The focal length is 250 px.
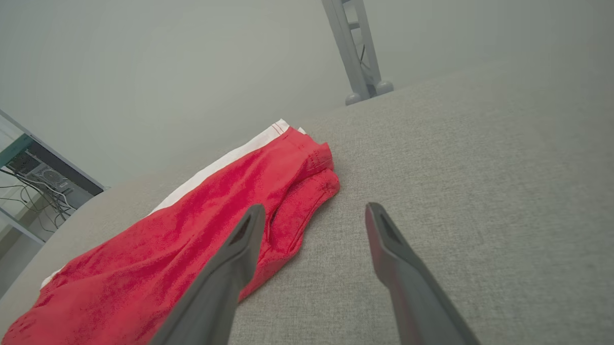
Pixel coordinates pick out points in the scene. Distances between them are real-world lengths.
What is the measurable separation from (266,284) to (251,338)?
36 millimetres

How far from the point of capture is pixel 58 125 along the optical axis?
0.766 meters

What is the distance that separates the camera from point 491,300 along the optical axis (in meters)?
0.115

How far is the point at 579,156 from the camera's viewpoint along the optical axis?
0.473 feet

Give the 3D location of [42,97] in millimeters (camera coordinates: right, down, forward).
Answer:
(-754, -214, 706)

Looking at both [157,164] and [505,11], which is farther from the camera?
[157,164]

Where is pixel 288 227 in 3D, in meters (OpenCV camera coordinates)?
(-0.015, 0.042, 0.188)

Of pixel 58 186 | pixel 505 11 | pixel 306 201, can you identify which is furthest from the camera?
pixel 58 186

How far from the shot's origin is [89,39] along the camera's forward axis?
0.596 meters

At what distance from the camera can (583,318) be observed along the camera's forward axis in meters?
0.094

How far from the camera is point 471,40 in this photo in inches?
19.65

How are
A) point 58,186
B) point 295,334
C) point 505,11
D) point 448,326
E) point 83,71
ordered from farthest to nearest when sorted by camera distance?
point 58,186
point 83,71
point 505,11
point 295,334
point 448,326

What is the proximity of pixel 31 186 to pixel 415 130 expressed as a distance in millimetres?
1660

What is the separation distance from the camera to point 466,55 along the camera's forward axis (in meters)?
0.517

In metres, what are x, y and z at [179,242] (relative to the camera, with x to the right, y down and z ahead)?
(-0.113, 0.062, 0.217)

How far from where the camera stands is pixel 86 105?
2.334 ft

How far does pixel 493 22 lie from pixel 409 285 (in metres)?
0.609

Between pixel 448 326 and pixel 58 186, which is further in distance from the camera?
pixel 58 186

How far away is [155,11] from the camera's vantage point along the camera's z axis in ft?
1.789

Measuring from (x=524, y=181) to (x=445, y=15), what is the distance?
0.469m

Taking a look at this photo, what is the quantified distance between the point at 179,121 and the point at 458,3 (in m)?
0.702

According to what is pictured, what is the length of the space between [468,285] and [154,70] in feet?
2.451

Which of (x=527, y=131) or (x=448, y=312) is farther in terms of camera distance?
(x=527, y=131)
